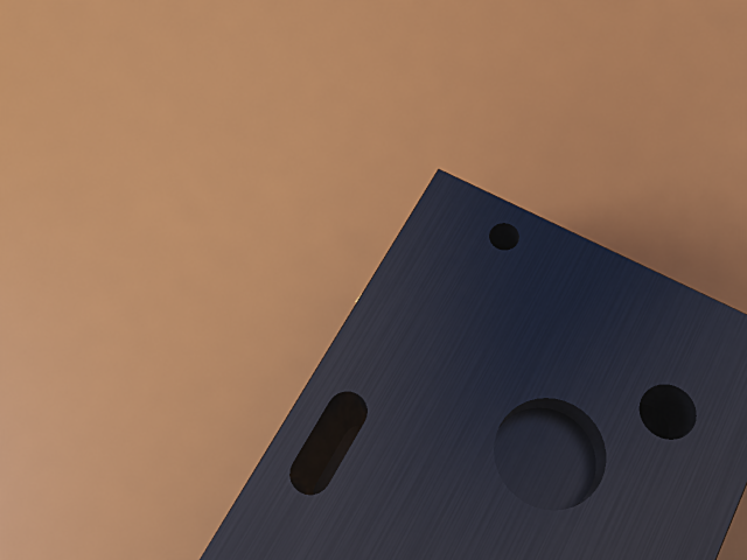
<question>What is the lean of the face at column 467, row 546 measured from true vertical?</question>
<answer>Approximately 90°.</answer>
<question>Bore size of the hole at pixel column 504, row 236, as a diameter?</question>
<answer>Approximately 0.010 m.</answer>
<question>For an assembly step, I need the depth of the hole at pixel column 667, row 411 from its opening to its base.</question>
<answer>Approximately 0.029 m.</answer>
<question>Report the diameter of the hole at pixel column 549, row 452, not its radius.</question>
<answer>Approximately 0.033 m.</answer>
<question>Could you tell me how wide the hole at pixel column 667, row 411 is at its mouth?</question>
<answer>Approximately 0.017 m.</answer>
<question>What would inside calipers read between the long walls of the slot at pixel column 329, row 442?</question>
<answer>Approximately 0.013 m.</answer>
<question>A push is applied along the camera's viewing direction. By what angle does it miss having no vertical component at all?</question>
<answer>Approximately 69°.</answer>
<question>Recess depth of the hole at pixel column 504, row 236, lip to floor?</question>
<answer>Approximately 0.017 m.</answer>
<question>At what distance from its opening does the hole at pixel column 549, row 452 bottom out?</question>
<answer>Approximately 0.015 m.</answer>
